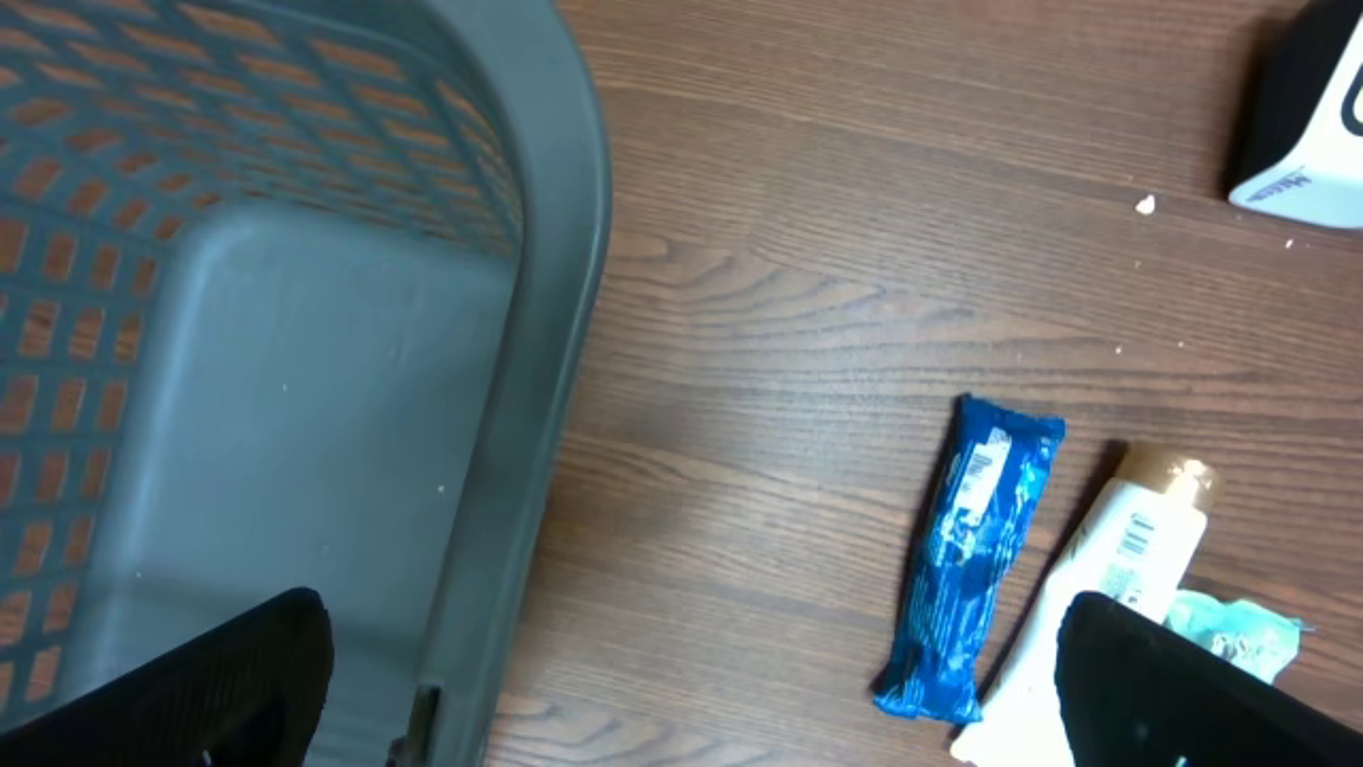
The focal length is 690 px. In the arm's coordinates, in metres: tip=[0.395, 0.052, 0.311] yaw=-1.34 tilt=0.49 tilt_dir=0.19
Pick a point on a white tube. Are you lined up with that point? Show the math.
White tube: at (1123, 561)
Going straight down, the gripper lands at: (671, 460)
Error right in the image ≈ 0.246 m
Error up in the image ≈ -0.051 m
Image right, in the arm's axes = (cos(yaw), sin(yaw)) = (cos(-1.34), sin(-1.34)) = (0.229, -0.973)
Image up, in the arm's axes = (-sin(yaw), cos(yaw)) = (0.973, 0.229)
Move = error right * image right + error up * image up = 0.246 * (0.229, -0.973) + (-0.051) * (0.973, 0.229) = (0.007, -0.251) m
Target = tip + move = (0.395, 0.052) + (0.007, -0.251) = (0.402, -0.199) m
Distance to move = sqrt(0.007^2 + (-0.251)^2) = 0.251 m
Lined up (within 0.02 m)? 0.251 >= 0.02, so no
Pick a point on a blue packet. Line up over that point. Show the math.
Blue packet: at (1006, 446)
Going straight down, the gripper lands at: (671, 460)
Error right in the image ≈ 0.186 m
Error up in the image ≈ 0.011 m
Image right, in the arm's axes = (cos(yaw), sin(yaw)) = (cos(-1.34), sin(-1.34)) = (0.229, -0.973)
Image up, in the arm's axes = (-sin(yaw), cos(yaw)) = (0.973, 0.229)
Move = error right * image right + error up * image up = 0.186 * (0.229, -0.973) + 0.011 * (0.973, 0.229) = (0.053, -0.178) m
Target = tip + move = (0.395, 0.052) + (0.053, -0.178) = (0.448, -0.126) m
Distance to move = sqrt(0.053^2 + (-0.178)^2) = 0.186 m
Lined up before moving (within 0.02 m)? 0.186 >= 0.02, so no
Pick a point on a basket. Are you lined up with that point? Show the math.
Basket: at (305, 173)
Going straight down, the gripper lands at: (671, 460)
Error right in the image ≈ -0.176 m
Error up in the image ≈ 0.142 m
Image right, in the arm's axes = (cos(yaw), sin(yaw)) = (cos(-1.34), sin(-1.34)) = (0.229, -0.973)
Image up, in the arm's axes = (-sin(yaw), cos(yaw)) = (0.973, 0.229)
Move = error right * image right + error up * image up = -0.176 * (0.229, -0.973) + 0.142 * (0.973, 0.229) = (0.098, 0.204) m
Target = tip + move = (0.395, 0.052) + (0.098, 0.204) = (0.493, 0.256) m
Distance to move = sqrt(0.098^2 + 0.204^2) = 0.226 m
Lined up (within 0.02 m)? 0.226 >= 0.02, so no
